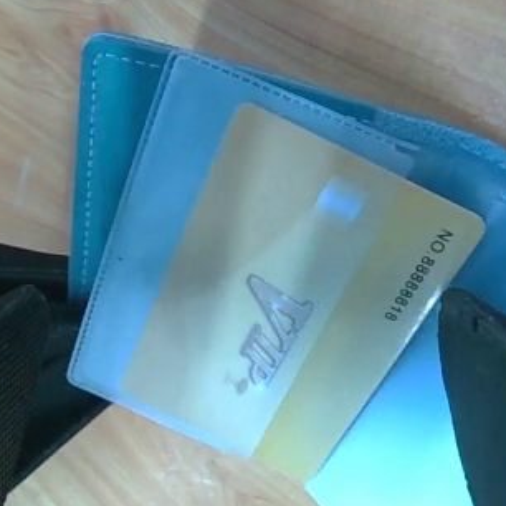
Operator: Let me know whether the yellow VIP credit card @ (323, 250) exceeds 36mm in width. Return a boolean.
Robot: true
